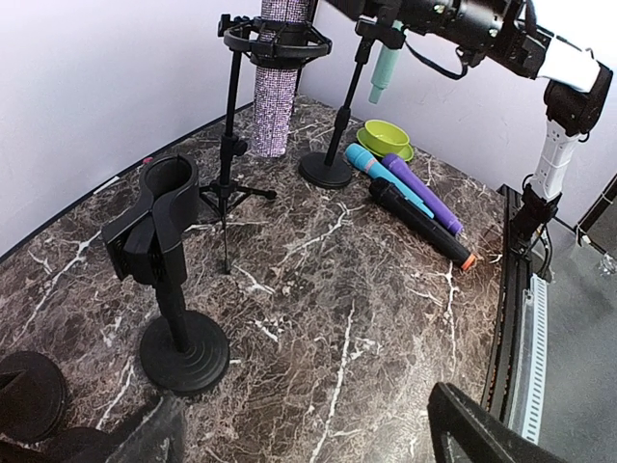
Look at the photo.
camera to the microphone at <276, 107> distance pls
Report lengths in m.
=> 0.291 m
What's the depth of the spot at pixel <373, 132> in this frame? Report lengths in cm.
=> 78.0 cm
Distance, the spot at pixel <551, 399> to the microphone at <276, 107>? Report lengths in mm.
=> 594 mm
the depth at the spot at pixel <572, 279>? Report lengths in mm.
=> 609 mm
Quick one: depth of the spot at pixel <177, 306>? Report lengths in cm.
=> 27.0 cm
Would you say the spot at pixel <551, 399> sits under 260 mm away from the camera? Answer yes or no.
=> No
